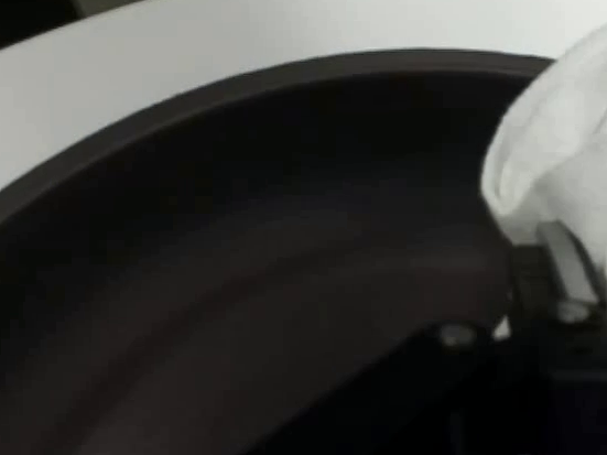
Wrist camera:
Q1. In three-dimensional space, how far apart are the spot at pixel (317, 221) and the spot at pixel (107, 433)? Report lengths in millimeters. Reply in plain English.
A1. From the spot at pixel (317, 221) to the spot at pixel (107, 433) it is 81 millimeters.

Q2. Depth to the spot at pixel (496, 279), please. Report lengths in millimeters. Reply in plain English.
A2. From where the picture was taken, the spot at pixel (496, 279) is about 248 millimeters away.

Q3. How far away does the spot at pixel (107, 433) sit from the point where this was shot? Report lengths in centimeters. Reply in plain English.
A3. Along the camera's viewing axis, the spot at pixel (107, 433) is 23 centimeters out.

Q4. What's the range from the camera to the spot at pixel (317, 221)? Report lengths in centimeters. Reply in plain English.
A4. In camera coordinates, the spot at pixel (317, 221) has a depth of 25 centimeters.

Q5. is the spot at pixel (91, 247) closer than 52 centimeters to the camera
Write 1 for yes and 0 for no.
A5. 1

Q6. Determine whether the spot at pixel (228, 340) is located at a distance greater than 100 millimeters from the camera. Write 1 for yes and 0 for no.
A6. 1

